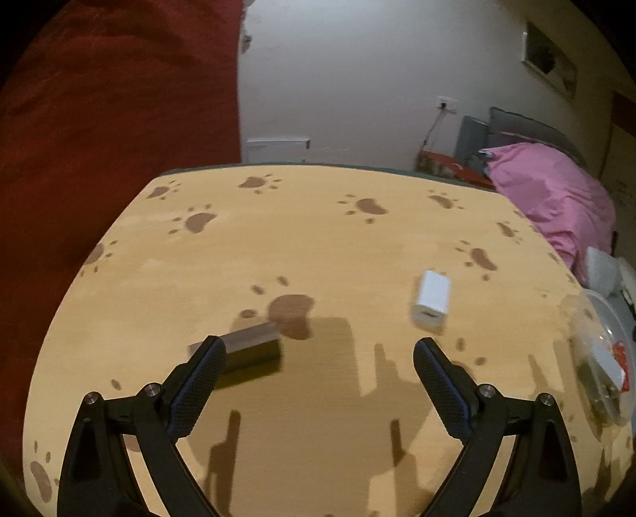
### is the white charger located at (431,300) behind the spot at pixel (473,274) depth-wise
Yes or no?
No.

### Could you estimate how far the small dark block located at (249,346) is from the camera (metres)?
0.140 metres.

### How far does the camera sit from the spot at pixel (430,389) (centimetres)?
8.7 centimetres.

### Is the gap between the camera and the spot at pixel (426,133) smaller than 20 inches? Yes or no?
No.

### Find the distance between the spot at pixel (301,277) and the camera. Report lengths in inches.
8.6 inches.

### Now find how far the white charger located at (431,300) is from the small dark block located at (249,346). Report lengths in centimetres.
14.3 centimetres.

